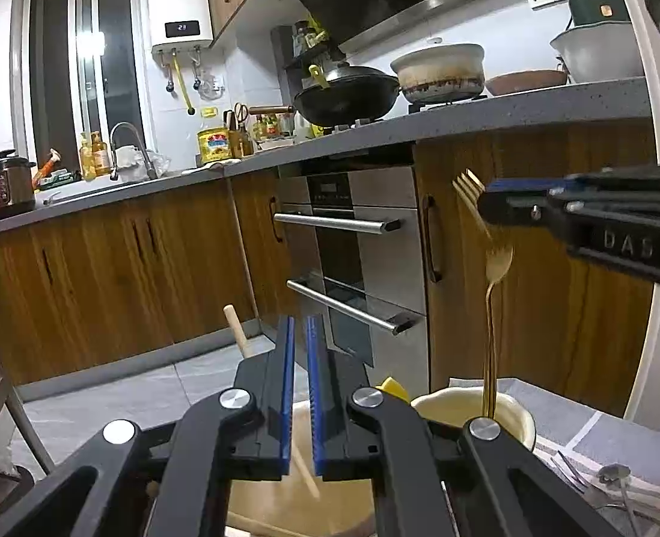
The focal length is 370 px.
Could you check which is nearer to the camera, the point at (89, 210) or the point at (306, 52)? The point at (89, 210).
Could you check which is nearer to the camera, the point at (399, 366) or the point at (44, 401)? The point at (399, 366).
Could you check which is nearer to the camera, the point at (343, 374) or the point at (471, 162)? The point at (343, 374).
